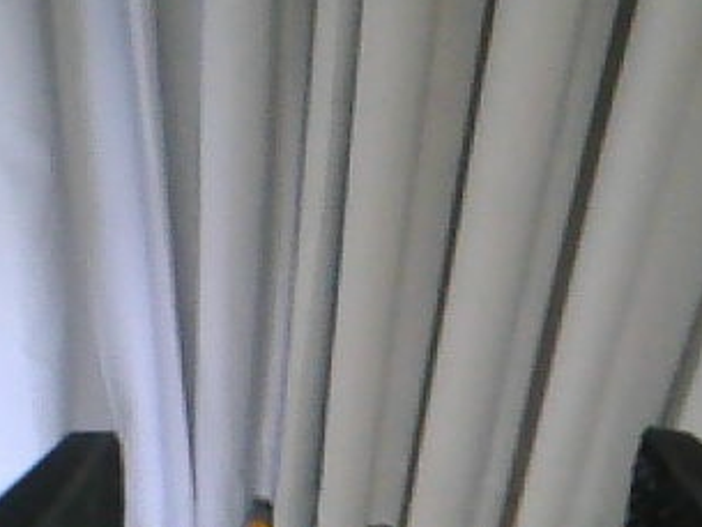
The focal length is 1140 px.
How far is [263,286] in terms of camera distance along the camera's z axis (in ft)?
3.705

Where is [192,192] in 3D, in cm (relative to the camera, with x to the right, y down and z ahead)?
(-14.6, -6.6, 106.0)

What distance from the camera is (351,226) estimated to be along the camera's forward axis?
1.021 meters

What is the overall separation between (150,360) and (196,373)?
0.161 feet

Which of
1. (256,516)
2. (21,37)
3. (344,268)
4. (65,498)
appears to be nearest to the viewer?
(65,498)

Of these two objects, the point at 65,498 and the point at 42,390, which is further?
the point at 42,390

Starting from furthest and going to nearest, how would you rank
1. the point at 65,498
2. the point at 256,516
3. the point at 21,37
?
the point at 256,516, the point at 21,37, the point at 65,498

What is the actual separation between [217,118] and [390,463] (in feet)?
1.479

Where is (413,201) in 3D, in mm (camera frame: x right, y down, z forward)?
(57, -57, 1030)

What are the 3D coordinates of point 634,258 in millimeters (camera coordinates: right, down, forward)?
(254, -4, 1014)

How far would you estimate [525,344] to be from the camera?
3.697ft

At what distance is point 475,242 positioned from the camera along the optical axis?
1.029 meters

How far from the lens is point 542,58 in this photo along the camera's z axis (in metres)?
0.920

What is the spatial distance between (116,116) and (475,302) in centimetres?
36.9

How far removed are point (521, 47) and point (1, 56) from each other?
409 mm

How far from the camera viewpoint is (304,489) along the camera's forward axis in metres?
1.260

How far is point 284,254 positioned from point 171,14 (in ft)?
0.872

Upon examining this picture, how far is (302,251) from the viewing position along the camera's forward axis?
3.501 feet

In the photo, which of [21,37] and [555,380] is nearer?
[21,37]

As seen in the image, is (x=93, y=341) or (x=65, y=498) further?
(x=93, y=341)

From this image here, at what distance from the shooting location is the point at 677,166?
3.195 ft

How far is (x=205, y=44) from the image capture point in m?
0.951

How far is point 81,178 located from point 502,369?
0.445m
